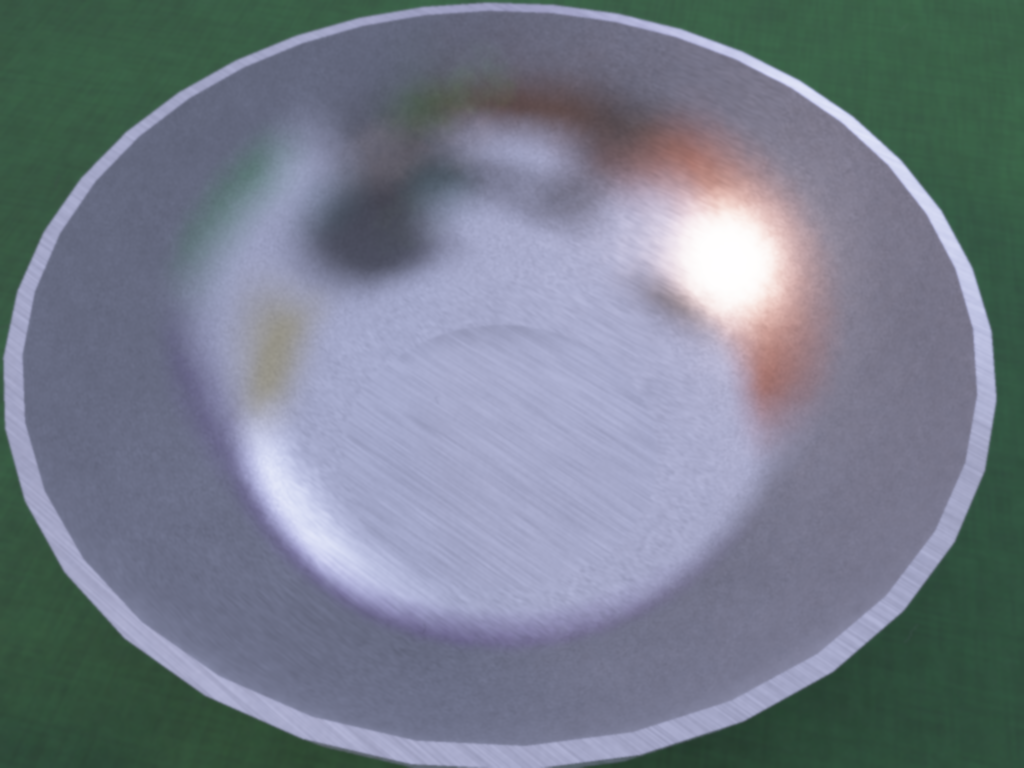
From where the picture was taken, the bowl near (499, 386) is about 23.5cm away.
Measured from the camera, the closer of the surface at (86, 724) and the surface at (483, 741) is the surface at (483, 741).
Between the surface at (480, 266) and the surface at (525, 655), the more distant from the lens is the surface at (480, 266).
